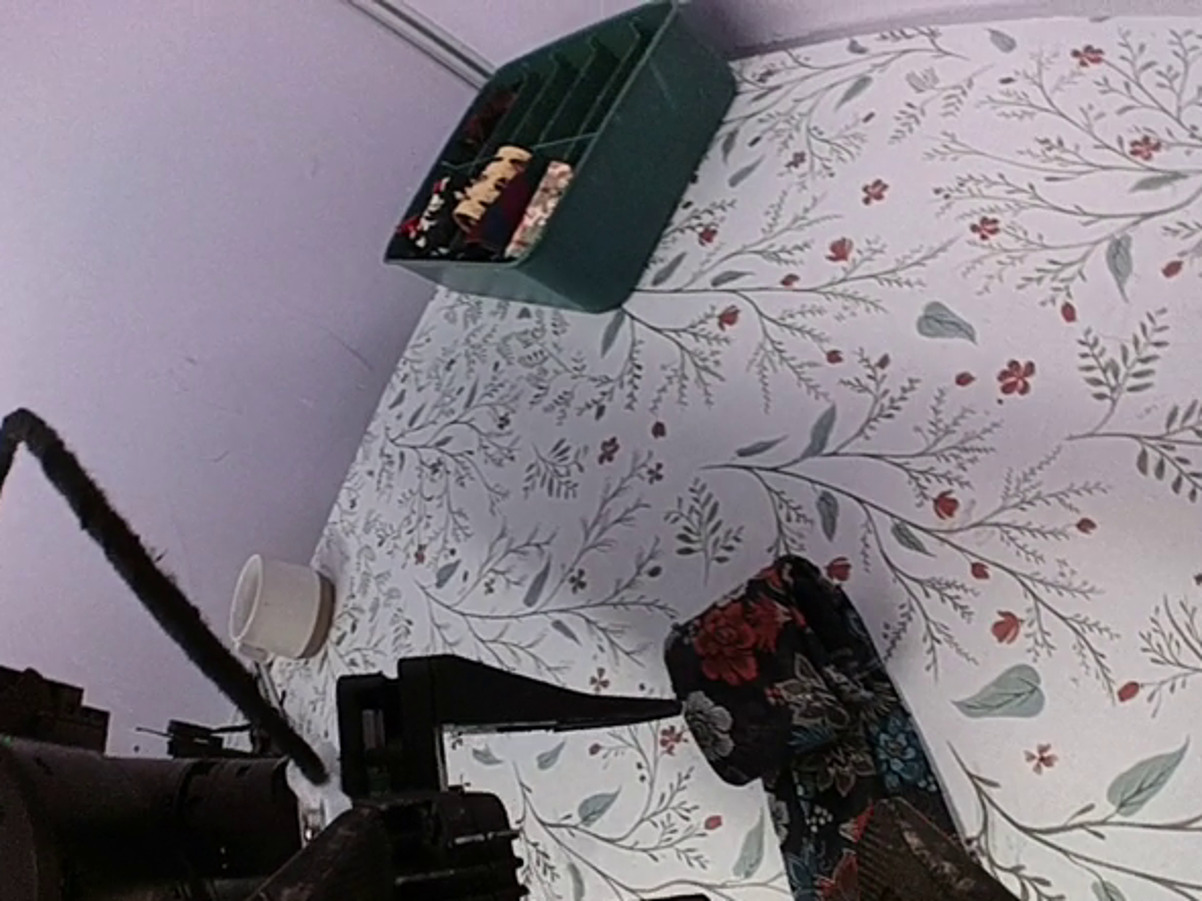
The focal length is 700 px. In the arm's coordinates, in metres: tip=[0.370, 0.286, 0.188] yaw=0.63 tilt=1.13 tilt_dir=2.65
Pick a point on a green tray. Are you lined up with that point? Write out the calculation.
Green tray: at (624, 100)
Going straight down, the gripper lands at: (966, 808)
Gap right in the picture ≈ -0.071 m
Gap up in the picture ≈ 0.400 m
Picture right, in the arm's axes = (cos(yaw), sin(yaw)) = (cos(0.63), sin(0.63)) = (0.808, 0.589)
Picture up, in the arm's axes = (-sin(yaw), cos(yaw)) = (-0.589, 0.808)
Move = gap right · picture right + gap up · picture up = -0.071 · (0.808, 0.589) + 0.400 · (-0.589, 0.808) = (-0.293, 0.281) m
New position = tip + move = (0.370, 0.286) + (-0.293, 0.281) = (0.077, 0.567) m
Length of the move = √((-0.293)² + 0.281²) = 0.406 m
Lined up (within 0.02 m)? 0.406 ≥ 0.02, so no
